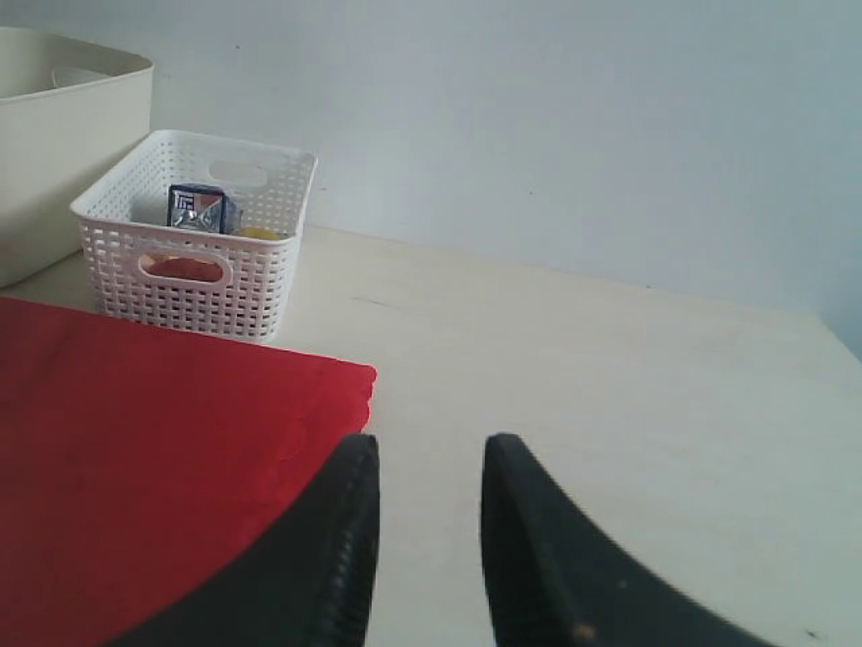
The distance from the gripper fingertips to the red cloth near (136, 446) is what?
A) 3.184 m
B) 1.458 m
C) 0.668 m
D) 0.306 m
D) 0.306 m
